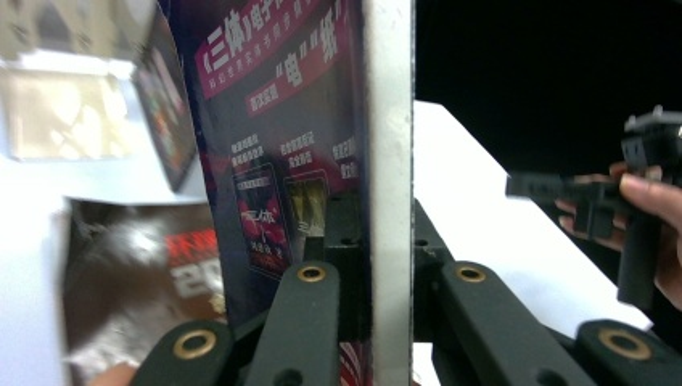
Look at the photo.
Prompt: I want to know how far the point at (x=443, y=29) is from the camera. [cm]
Response: 143.8

Prompt: Given 70 cm, is the point at (x=581, y=29) nearer the camera than that? (yes/no)
Response: No.

Prompt: What's nearer the camera in this picture, the point at (x=382, y=230) or the point at (x=547, y=272)?
Response: point at (x=382, y=230)

Prompt: Estimate depth: the point at (x=589, y=160). [cm]
Response: 106.6

Prompt: How far is the point at (x=459, y=95) from where the picture was taken? [cm]
Response: 142.3

Prompt: The point at (x=177, y=235) closer than 13 cm to the lens? (yes/no)
Response: No.

Prompt: how far is the point at (x=581, y=29) from the point at (x=382, y=230) in real life
[cm]
Response: 135.6

